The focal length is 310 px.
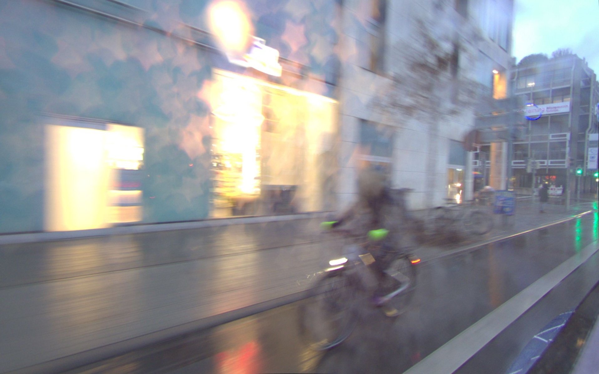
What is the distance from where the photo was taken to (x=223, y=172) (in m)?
8.45

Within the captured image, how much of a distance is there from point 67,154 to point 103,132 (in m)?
0.79

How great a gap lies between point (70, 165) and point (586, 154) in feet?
225

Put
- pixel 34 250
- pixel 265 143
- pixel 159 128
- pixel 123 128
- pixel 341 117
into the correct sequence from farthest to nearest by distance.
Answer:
pixel 341 117 → pixel 265 143 → pixel 159 128 → pixel 123 128 → pixel 34 250

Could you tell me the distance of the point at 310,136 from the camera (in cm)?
1334

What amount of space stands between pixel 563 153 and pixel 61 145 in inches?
2489

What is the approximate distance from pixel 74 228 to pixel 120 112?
8.38ft

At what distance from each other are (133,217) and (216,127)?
294cm

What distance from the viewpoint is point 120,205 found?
6853mm

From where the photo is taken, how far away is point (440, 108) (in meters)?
15.5

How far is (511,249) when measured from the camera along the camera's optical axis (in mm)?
11316

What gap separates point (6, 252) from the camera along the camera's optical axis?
5.53m

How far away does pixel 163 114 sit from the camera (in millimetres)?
7436

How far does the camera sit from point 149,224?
7.28 m

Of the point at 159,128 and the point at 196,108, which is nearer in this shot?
the point at 159,128

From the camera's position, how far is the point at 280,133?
575 inches

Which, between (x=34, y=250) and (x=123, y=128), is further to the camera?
(x=123, y=128)

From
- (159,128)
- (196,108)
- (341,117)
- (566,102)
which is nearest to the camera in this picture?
(159,128)

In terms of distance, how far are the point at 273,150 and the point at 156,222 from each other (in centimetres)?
390

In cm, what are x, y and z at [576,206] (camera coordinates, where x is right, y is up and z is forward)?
(1958, -153, 2162)

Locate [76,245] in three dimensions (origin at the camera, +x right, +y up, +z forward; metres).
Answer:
(-4.41, -1.21, 6.24)

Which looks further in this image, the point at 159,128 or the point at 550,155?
the point at 550,155

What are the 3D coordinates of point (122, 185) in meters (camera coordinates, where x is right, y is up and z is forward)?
(-3.86, -0.04, 6.91)
